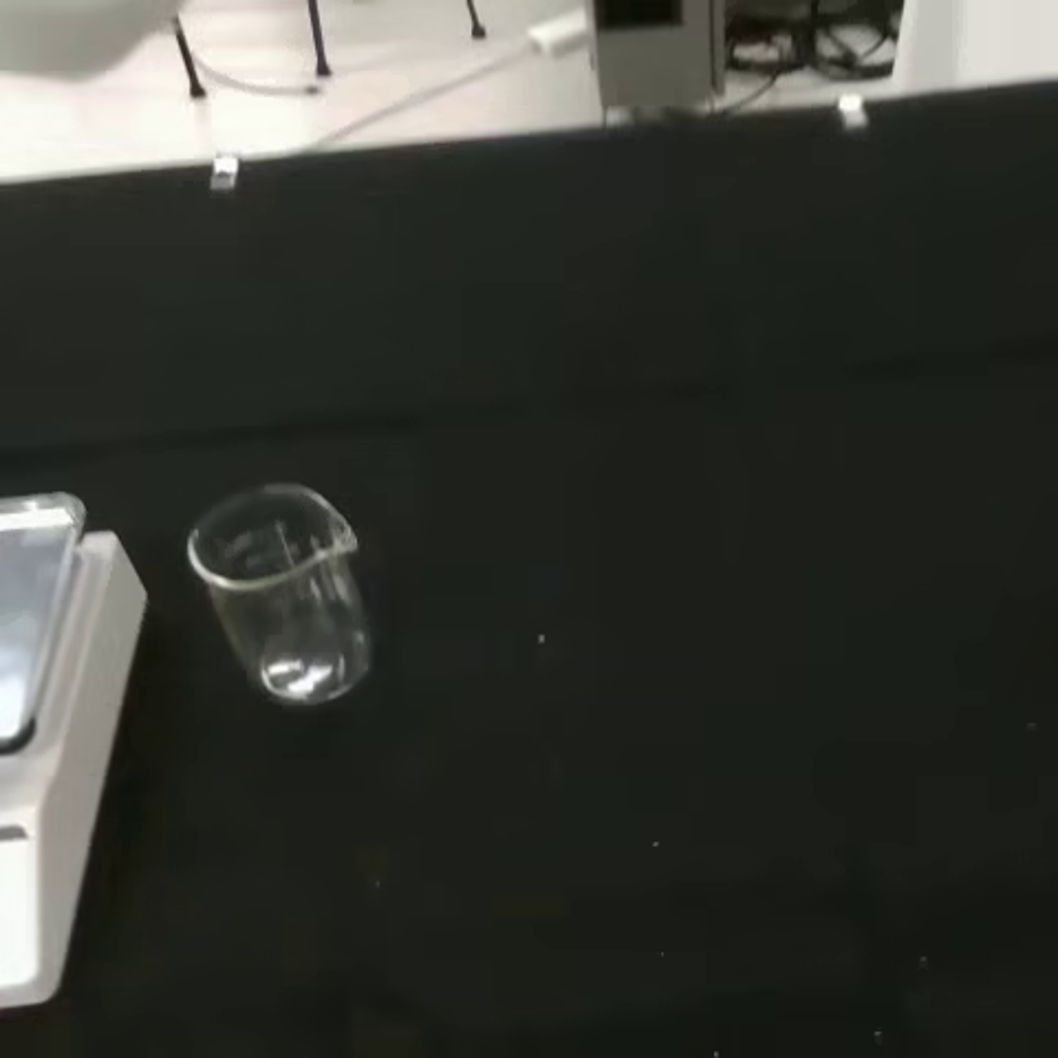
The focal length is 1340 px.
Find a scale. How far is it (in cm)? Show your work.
Position in the image: (71, 651)
Edge pixels: (72, 501), (72, 929)
Size in pixels = 929 - 501 = 428 px
True size ≈ 20.3 cm
Depth = focal length · true size / size in pixels = 1340 · 20.3 / 428 = 63.6 cm
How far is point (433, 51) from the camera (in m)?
2.456
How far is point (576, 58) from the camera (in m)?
2.440
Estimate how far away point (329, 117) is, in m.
2.307
